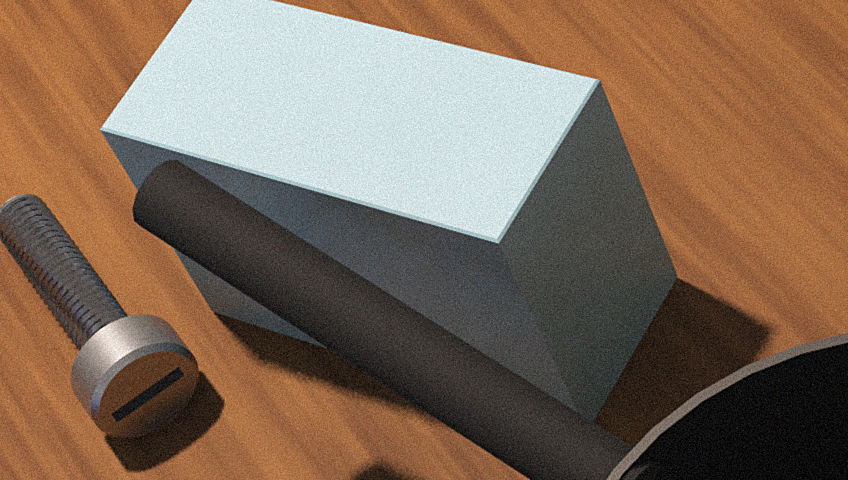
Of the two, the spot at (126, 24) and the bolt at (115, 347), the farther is the spot at (126, 24).
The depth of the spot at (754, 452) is 0.75 m.
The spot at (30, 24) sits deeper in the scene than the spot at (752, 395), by 0.31 m.
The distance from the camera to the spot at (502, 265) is 0.79 m.
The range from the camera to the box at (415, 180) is 0.80 m.
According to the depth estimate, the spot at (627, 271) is 0.84 m from the camera.
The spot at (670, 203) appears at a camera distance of 0.89 m.
